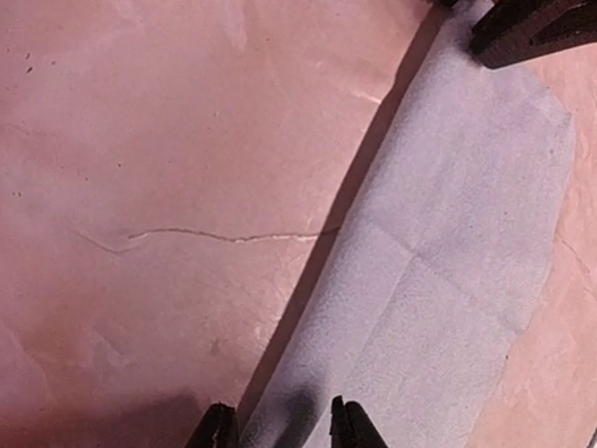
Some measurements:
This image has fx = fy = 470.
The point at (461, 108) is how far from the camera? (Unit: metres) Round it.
0.12 metres.
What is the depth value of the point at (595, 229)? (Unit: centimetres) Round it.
Roughly 15 centimetres from the viewpoint.
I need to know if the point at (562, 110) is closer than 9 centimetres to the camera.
no
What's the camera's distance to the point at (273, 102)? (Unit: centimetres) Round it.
The depth is 10 centimetres.
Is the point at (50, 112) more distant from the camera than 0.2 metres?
no
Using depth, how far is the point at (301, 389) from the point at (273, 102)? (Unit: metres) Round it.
approx 0.07 metres
